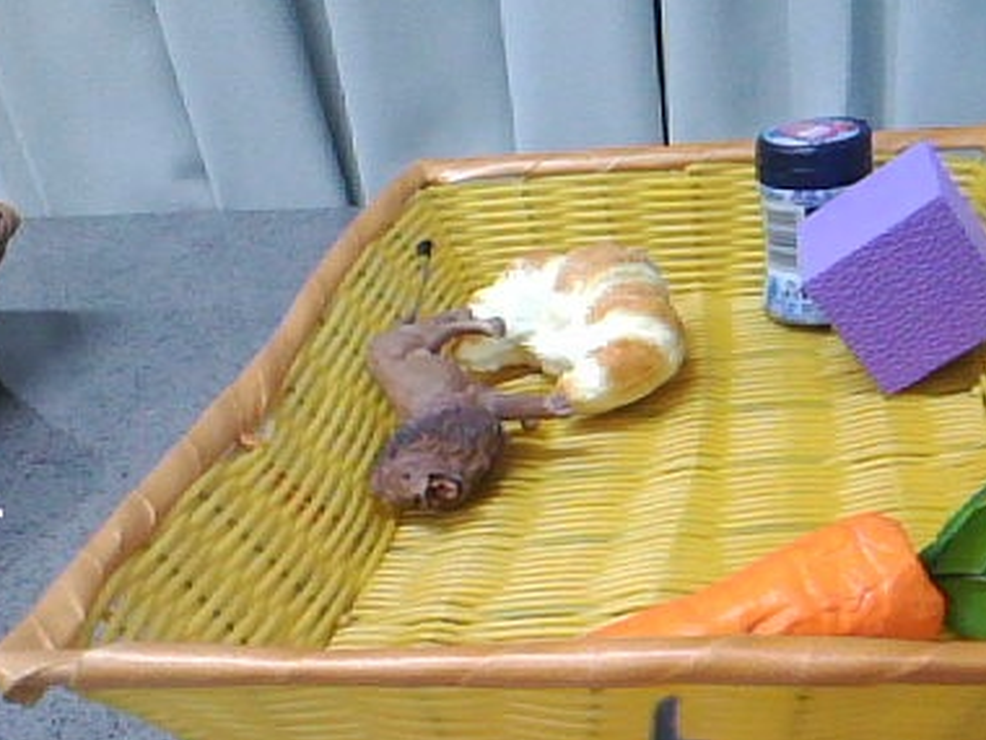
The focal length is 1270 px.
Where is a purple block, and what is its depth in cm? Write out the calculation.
Pixel: (901, 266)
Endpoints: (851, 188), (957, 354)
Size in the image = sqrt((957 - 851)^2 + (354 - 188)^2) = 197 px
Real size ≈ 7.7 cm
Distance from the camera = focal length * real size / size in the image = 1270 * 7.7 / 197 = 49.6 cm
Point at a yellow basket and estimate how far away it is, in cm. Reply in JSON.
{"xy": [631, 494], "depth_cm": 45.5}
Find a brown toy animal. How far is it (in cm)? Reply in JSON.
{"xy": [447, 447], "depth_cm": 44.1}
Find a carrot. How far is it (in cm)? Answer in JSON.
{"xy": [849, 577], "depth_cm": 32.6}
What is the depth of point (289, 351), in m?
0.457
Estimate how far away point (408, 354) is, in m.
0.474
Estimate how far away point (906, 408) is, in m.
0.487
